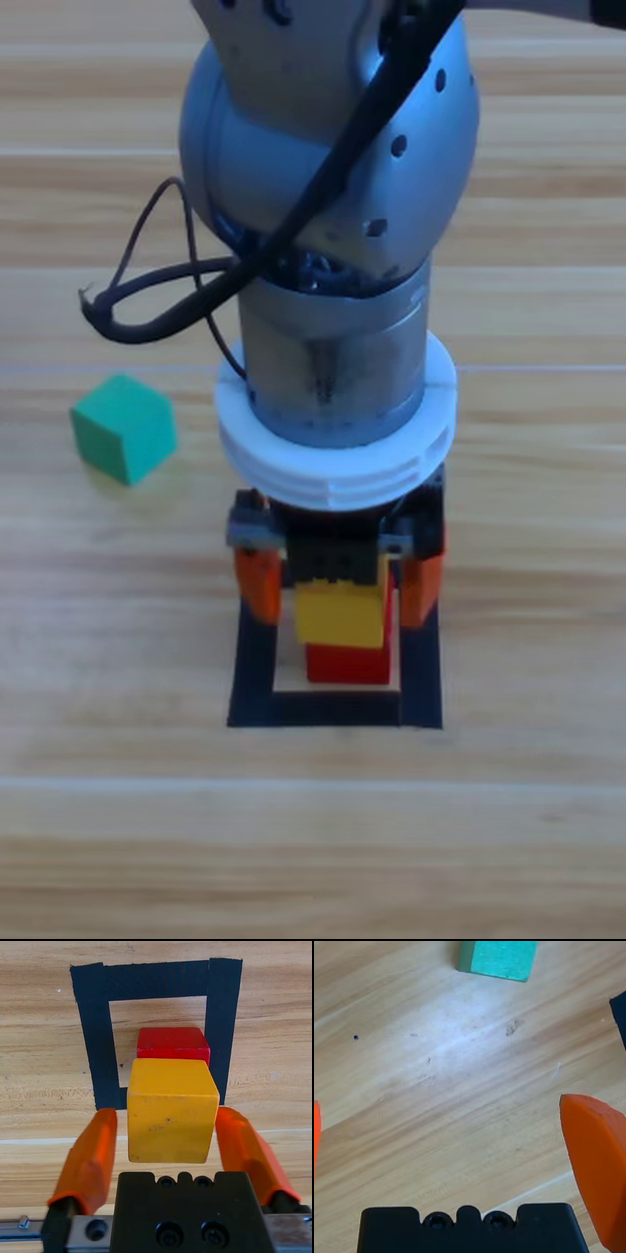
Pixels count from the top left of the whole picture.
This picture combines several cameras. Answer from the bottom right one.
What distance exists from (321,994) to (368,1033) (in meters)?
0.044

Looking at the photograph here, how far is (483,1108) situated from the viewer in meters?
0.339

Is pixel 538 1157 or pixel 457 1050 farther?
pixel 538 1157

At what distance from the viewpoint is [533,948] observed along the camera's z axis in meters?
0.264

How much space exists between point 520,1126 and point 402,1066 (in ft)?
0.374

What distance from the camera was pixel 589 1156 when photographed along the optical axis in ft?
0.401

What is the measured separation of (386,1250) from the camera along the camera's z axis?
70mm

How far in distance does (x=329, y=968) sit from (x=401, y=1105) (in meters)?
0.117

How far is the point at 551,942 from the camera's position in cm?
30.7

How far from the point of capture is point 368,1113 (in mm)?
317

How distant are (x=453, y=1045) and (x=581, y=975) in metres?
0.111

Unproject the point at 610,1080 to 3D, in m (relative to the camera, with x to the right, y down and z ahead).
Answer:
(0.117, -0.014, 0.358)

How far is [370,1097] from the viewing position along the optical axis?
0.313m

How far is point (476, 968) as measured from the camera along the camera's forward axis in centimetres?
25.9

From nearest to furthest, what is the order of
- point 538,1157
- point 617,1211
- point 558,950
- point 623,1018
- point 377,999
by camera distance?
point 617,1211, point 377,999, point 558,950, point 623,1018, point 538,1157

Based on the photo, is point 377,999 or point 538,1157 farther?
point 538,1157

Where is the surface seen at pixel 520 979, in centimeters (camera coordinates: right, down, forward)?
(3.2, -7.7, 26.9)
